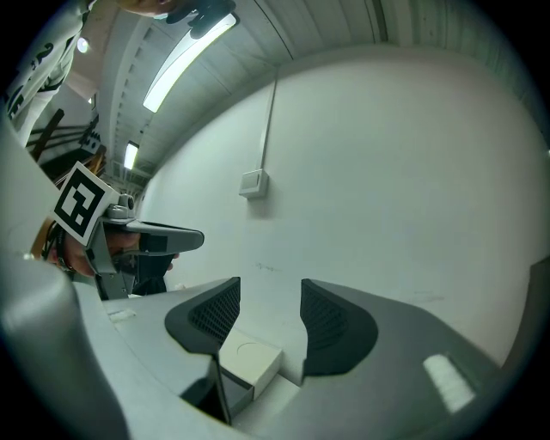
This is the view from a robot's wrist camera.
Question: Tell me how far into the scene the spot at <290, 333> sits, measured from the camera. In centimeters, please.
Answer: 28 centimeters.

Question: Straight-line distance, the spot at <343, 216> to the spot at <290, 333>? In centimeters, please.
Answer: 33 centimeters.

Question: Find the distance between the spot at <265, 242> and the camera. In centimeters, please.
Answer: 38 centimeters.

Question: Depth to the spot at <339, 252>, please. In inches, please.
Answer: 11 inches.

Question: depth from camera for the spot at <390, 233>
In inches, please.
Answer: 9 inches.

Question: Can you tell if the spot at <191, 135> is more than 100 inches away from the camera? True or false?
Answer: False.

